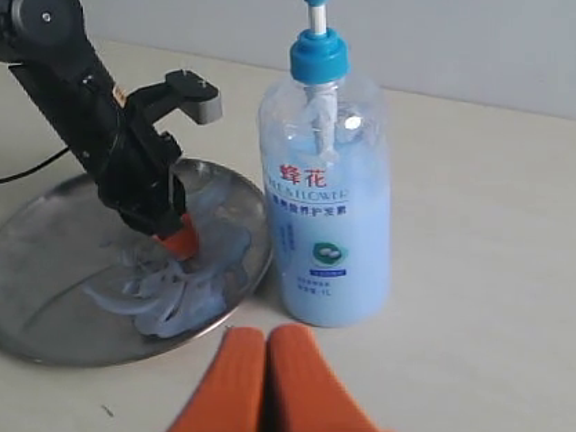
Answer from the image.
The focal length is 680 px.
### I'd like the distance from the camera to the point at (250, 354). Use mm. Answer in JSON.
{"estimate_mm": 103}

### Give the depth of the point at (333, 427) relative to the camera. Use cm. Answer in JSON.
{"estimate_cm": 8.4}

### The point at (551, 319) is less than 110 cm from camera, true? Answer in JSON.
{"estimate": true}

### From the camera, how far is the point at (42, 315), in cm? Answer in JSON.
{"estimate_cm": 55.3}

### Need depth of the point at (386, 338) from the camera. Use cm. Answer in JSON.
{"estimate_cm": 50.6}

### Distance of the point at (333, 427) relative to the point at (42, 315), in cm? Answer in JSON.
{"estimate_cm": 51.5}

